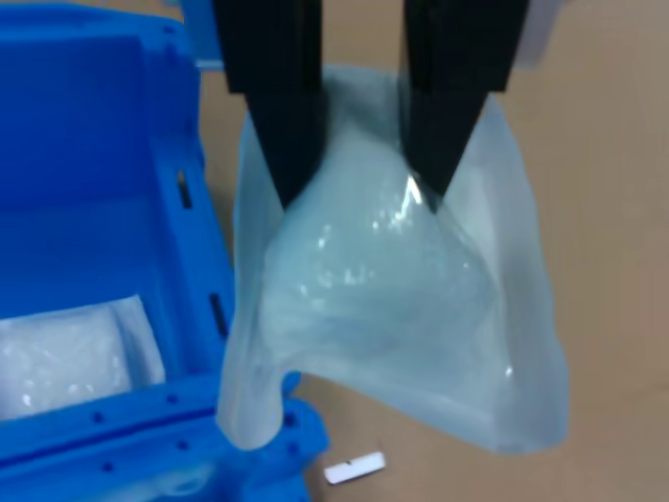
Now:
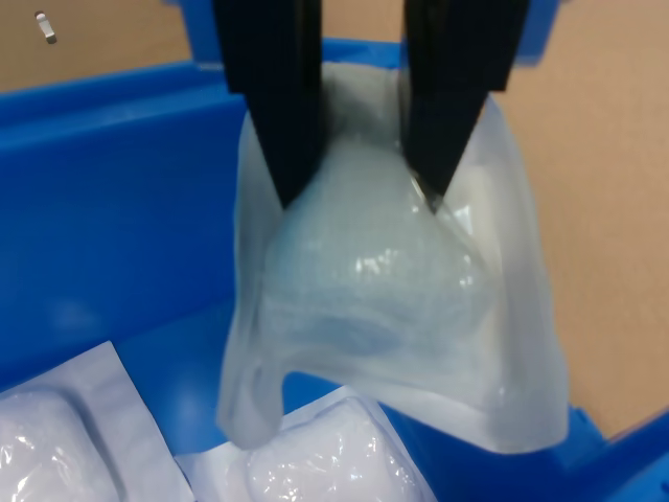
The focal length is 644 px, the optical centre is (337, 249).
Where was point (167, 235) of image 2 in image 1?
out of view
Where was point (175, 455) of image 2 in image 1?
out of view
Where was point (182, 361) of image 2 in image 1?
[3, 250]
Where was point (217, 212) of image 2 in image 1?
[11, 133]
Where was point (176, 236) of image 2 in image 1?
out of view
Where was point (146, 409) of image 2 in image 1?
out of view
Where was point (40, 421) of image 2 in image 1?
out of view
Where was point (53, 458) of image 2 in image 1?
out of view
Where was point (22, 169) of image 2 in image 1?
out of view
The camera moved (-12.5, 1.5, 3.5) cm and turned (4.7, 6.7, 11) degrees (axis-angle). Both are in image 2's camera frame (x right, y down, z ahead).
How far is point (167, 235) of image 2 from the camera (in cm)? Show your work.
In image 1: out of view, so can't triangulate
Depth by eye ≈ 20.7 cm
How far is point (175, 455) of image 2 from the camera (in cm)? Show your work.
In image 1: out of view, so can't triangulate
Depth by eye ≈ 22.2 cm
